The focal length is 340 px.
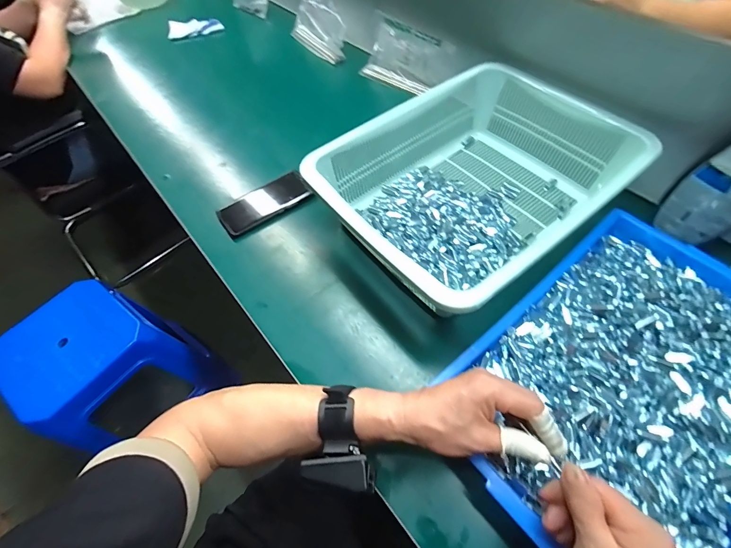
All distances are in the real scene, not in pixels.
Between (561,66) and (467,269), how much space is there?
50.3 centimetres

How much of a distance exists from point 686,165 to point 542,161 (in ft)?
0.66

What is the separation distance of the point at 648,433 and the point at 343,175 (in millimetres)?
499

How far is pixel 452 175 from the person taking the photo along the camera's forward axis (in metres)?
0.62

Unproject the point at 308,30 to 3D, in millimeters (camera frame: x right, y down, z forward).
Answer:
(-151, -647, 915)

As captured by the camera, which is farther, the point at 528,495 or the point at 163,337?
the point at 163,337

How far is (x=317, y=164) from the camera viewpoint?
496 mm

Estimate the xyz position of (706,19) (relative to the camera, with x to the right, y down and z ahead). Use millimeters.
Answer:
(714, -534, 721)

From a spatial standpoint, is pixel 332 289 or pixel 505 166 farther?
pixel 505 166

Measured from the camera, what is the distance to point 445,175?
615mm

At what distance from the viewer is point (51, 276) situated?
1564mm

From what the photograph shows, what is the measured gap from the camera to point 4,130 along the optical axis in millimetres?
898

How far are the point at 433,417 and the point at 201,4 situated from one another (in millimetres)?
1404

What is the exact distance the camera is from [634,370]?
0.39 metres

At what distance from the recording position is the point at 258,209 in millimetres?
601

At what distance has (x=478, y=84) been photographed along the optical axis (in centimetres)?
61.1

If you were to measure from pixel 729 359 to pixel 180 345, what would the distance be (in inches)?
42.18

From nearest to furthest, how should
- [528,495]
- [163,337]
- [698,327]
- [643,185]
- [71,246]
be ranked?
[528,495]
[698,327]
[643,185]
[163,337]
[71,246]

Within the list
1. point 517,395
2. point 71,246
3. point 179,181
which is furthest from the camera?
point 71,246

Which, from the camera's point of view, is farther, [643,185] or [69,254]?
[69,254]

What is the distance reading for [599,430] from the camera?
0.37 m

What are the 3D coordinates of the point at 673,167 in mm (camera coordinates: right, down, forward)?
(460, -159, 515)

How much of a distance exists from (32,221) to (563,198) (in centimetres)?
209.7
